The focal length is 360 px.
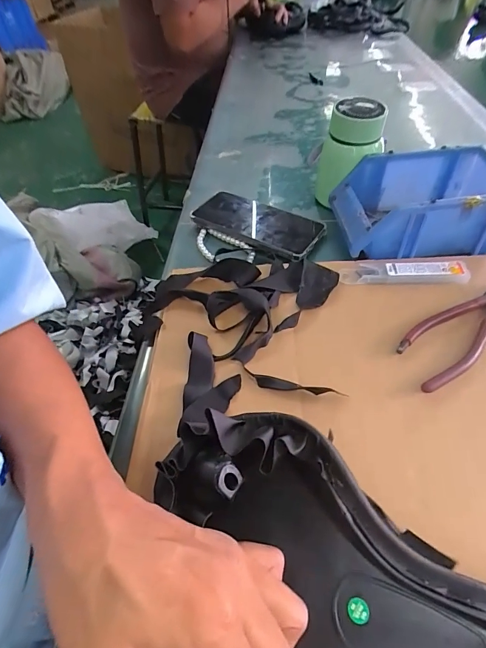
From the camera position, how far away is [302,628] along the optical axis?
0.160 m

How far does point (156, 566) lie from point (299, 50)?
1.602m

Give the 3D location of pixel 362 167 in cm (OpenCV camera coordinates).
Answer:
(14.6, -19.2, 44.2)

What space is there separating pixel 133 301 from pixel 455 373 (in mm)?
1308

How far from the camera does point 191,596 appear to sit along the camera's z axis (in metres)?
0.133

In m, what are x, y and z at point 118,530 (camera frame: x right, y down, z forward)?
(-0.050, 0.084, 0.146)

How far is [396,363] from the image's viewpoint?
1.015ft

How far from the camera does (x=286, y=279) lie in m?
0.379

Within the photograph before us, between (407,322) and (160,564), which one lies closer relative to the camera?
(160,564)

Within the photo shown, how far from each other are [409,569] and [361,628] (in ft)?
0.121

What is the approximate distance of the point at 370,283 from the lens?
37.2 cm

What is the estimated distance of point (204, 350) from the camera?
31.4cm

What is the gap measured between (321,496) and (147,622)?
0.106m

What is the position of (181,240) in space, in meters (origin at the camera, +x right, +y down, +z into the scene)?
(-0.082, -0.112, 0.481)

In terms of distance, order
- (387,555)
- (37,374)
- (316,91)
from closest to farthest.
(387,555) < (37,374) < (316,91)

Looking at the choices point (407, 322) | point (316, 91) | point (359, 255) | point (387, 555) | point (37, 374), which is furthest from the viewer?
point (316, 91)

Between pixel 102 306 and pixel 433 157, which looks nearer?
pixel 433 157

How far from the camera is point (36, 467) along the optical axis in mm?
174

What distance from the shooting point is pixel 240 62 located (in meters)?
1.395

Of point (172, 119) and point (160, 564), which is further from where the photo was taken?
point (172, 119)

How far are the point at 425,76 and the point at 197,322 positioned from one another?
0.958 metres

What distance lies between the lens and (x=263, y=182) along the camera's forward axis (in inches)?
22.14

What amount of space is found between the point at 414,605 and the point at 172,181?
8.210ft
